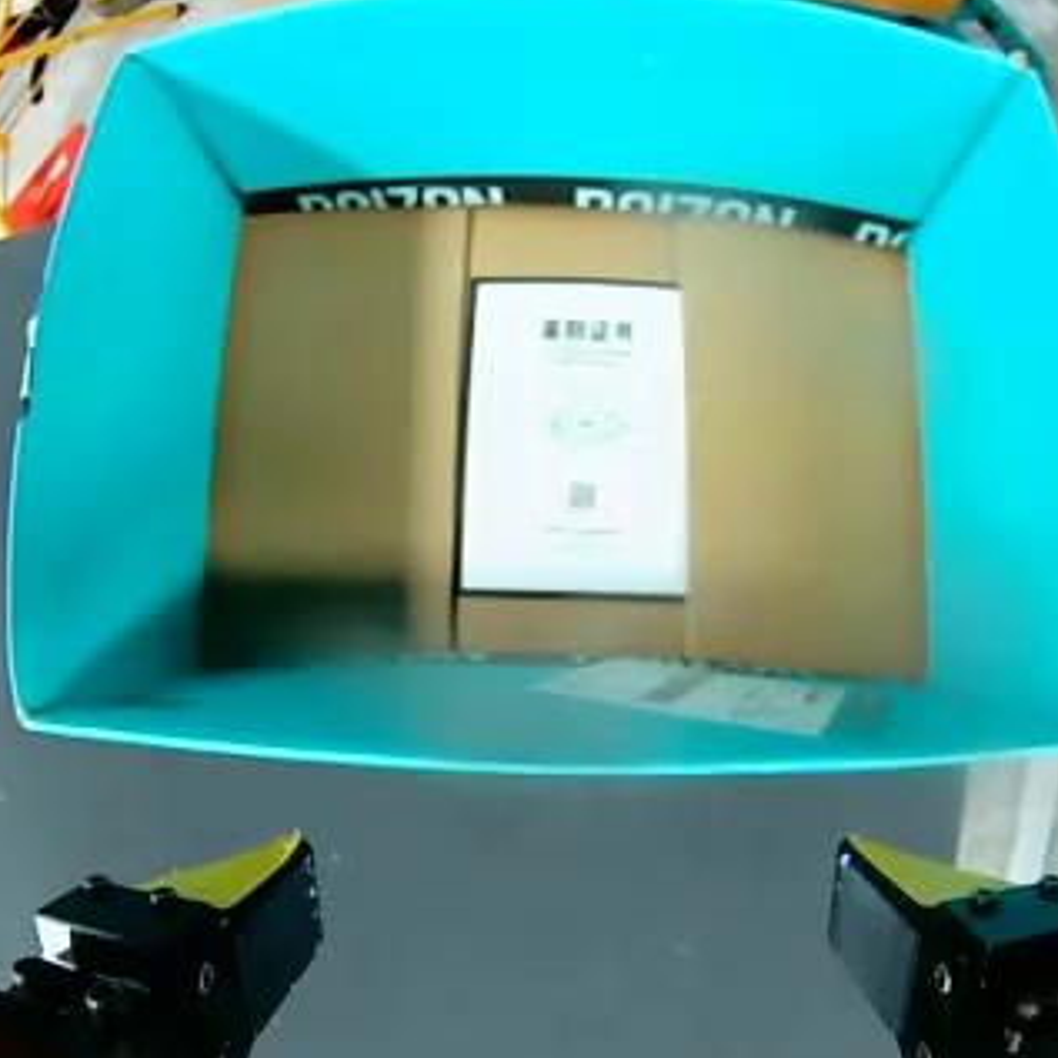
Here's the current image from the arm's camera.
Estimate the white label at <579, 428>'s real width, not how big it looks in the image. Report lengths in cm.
11.1 cm
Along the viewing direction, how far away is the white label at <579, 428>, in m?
0.346 m
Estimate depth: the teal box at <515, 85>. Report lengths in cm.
24.9 cm
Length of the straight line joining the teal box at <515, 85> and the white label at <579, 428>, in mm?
174 mm
